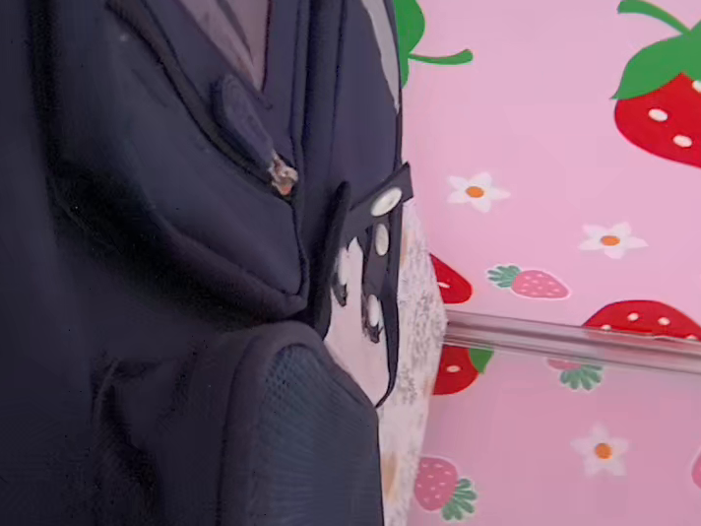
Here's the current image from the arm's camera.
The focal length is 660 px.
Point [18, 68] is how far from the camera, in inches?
Approximately 3.9 inches.

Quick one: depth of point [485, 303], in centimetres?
Point [485, 303] sits about 89.2 centimetres away.

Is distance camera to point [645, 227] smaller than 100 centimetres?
yes

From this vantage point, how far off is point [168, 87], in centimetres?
The camera is 14.6 centimetres from point [168, 87].

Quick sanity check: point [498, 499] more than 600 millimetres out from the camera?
yes

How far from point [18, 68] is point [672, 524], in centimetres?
The distance is about 84.0 centimetres.

